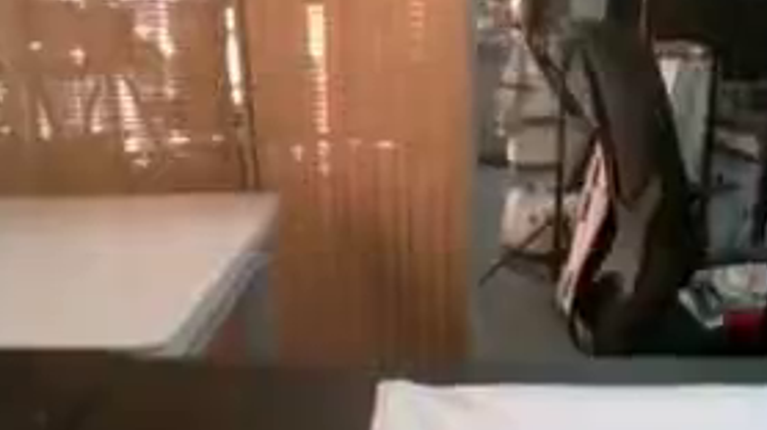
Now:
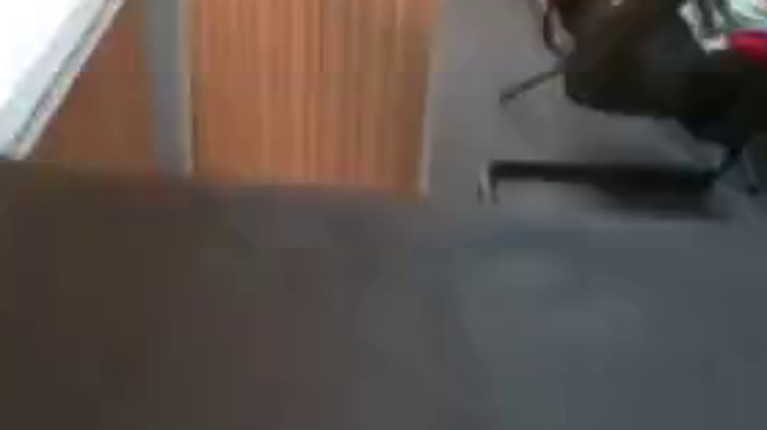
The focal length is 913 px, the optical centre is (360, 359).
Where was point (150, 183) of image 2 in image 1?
[270, 364]
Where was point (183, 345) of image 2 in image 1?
[300, 429]
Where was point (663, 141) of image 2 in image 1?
hidden
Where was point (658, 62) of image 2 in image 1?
[667, 341]
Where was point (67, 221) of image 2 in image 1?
[221, 383]
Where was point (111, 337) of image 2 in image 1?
[256, 428]
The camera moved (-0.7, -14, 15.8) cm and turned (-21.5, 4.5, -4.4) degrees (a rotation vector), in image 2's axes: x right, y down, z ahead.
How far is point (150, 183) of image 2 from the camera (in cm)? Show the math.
Match in image 1: (270, 364)
Lens distortion: small
Without the rotation = (270, 364) rotated by (21.5, -4.5, 4.4) degrees = (201, -8)
Disparity in y = -8 - 183 = -191 px
Pixels from centre = -8 - 359 = -367 px
Depth = (focal length * move down - pixels from centre * move ahead) / disparity = (913 * (-14) - (-367) * 15.8) / (-191) = (-12782 - (-5798.6)) / (-191) = -6983.4 / (-191) = 36.6 cm
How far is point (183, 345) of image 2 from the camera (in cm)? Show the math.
Match in image 1: (300, 429)
Lens distortion: small
Without the rotation = (300, 429) rotated by (21.5, -4.5, 4.4) degrees = (231, 69)
Disparity in y = 69 - 345 = -276 px
Pixels from centre = 69 - 359 = -290 px
Depth = (focal length * move down - pixels from centre * move ahead) / disparity = (913 * (-14) - (-290) * 15.8) / (-276) = (-12782 - (-4582)) / (-276) = -8200 / (-276) = 29.7 cm
